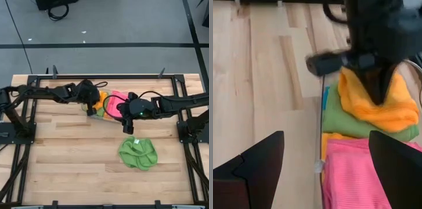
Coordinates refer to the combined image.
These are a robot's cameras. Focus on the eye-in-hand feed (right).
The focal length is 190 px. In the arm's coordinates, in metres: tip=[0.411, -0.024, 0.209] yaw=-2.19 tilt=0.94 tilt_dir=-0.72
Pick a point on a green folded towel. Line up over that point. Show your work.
Green folded towel: at (348, 121)
Spot straight below the gripper: (298, 192)
Offset right in the image ≈ 0.066 m
Offset up in the image ≈ 0.091 m
Image right, in the arm's axes = (cos(yaw), sin(yaw)) = (cos(-2.19), sin(-2.19)) = (-0.580, -0.814)
Image up, in the arm's axes = (-sin(yaw), cos(yaw)) = (0.814, -0.580)
Move = offset right × image right + offset up × image up = 0.066 × (-0.580, -0.814) + 0.091 × (0.814, -0.580) = (0.036, -0.107) m
Target = tip + move = (0.411, -0.024) + (0.036, -0.107) = (0.447, -0.131) m
Distance to move = √(0.036² + (-0.107)²) = 0.113 m
Lined up already (within 0.02 m)? 0.113 ≥ 0.02, so no
